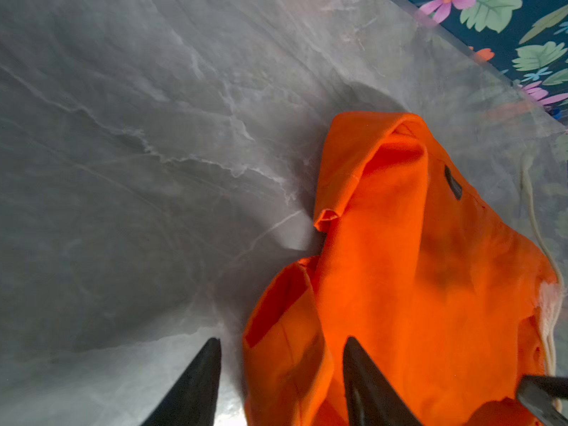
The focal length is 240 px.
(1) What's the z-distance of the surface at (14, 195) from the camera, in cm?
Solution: About 8.7 centimetres from the camera.
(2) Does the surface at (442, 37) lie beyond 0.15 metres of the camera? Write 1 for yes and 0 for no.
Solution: 1
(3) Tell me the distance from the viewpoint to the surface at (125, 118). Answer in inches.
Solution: 4.1 inches from the camera.
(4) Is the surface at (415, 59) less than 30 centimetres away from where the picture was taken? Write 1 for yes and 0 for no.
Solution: 1
